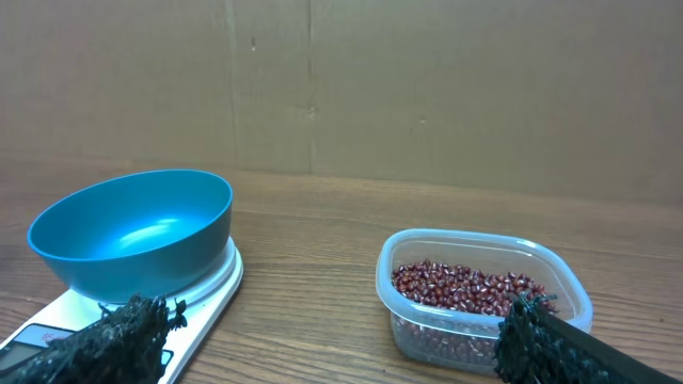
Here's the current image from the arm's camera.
finger-to-blue bowl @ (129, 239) gap: 36 centimetres.
the scale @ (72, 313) from gripper fingertips: 33 centimetres.
